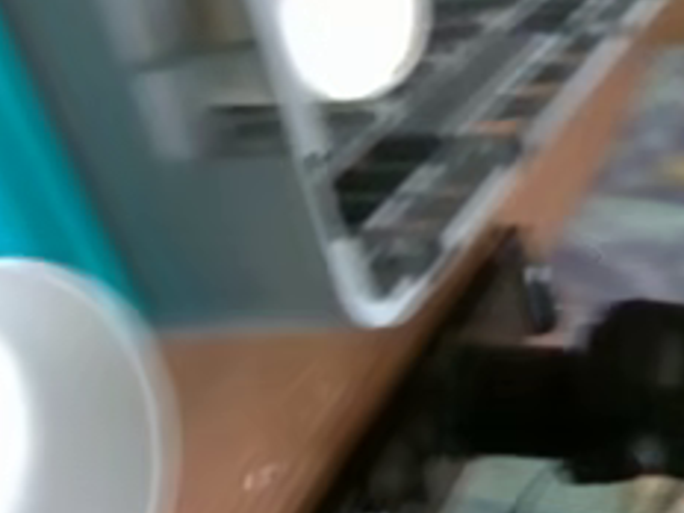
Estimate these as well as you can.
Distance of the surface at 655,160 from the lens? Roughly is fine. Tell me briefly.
Its depth is about 99 centimeters.
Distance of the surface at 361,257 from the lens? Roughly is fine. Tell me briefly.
Its depth is about 36 centimeters.
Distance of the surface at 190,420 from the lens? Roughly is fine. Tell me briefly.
Its depth is about 40 centimeters.
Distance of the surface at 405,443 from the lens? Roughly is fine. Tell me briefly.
Its depth is about 49 centimeters.
